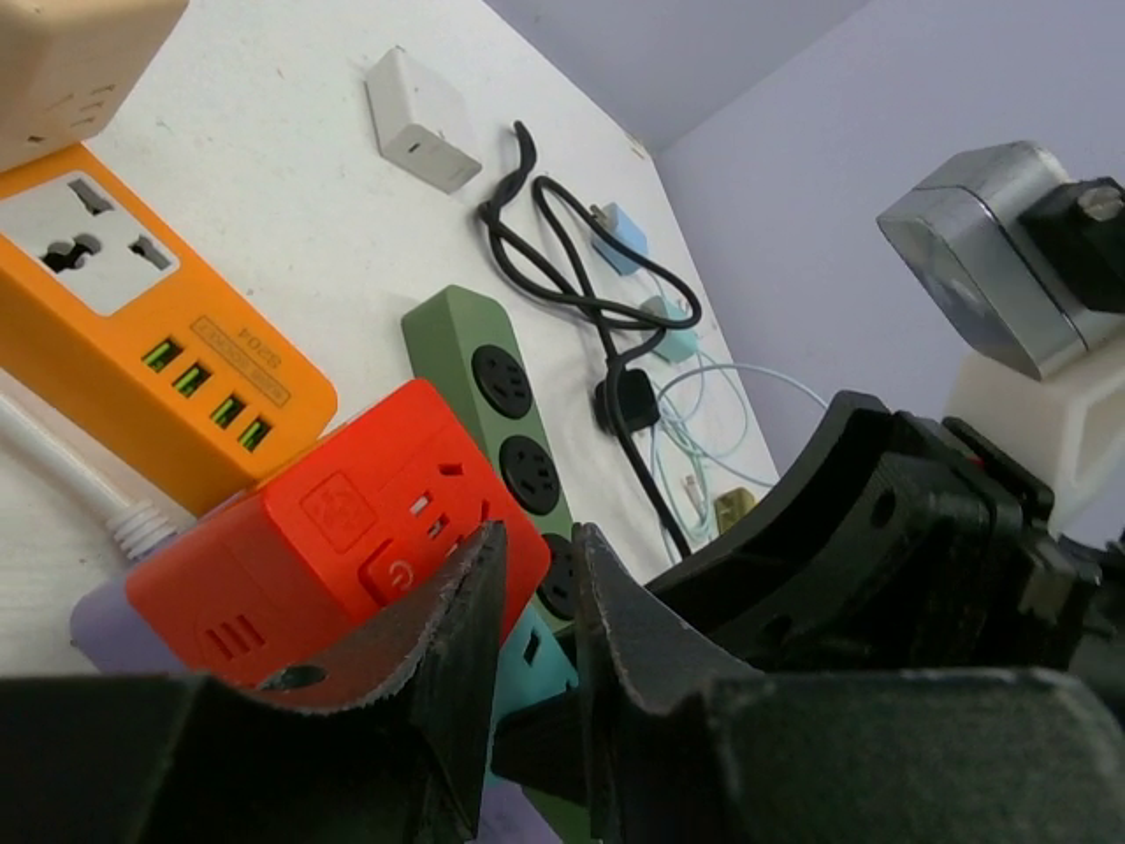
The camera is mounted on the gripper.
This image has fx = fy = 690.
Between the red cube socket and the white adapter at column 424, row 127, the one that lies farther from the camera is the white adapter.
As the crow flies, the red cube socket at column 322, row 545 to the white adapter at column 424, row 127 is 28.8 cm.
The white adapter at column 424, row 127 measures 7.8 cm across.
